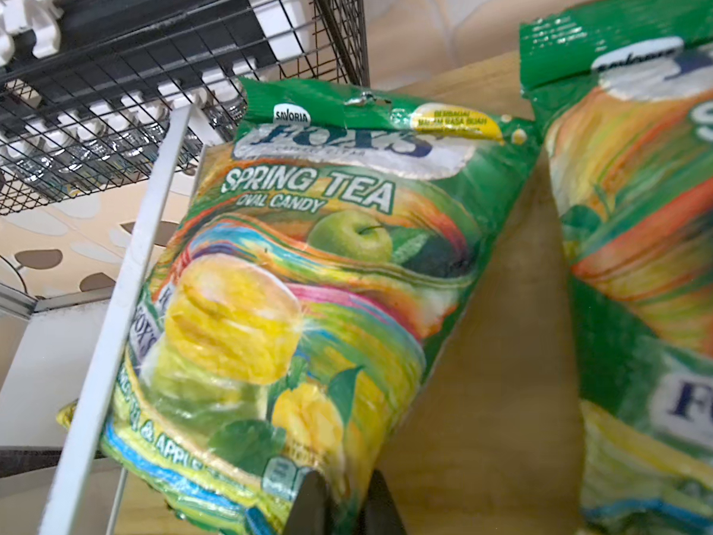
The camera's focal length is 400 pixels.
Suppose the snack packet at (712, 90) is rotated so it points at the green packet at (315, 273). Does it then point left or right in the camera's view?

left

In a copy of this image mirrored top-to-bottom, is the fruit at (347, 233) to the right or left of the snack packet at (712, 90)?

left

After a quarter turn clockwise of the image, which of the snack packet at (712, 90) or the fruit at (347, 233) lies closer to the right edge?

the snack packet

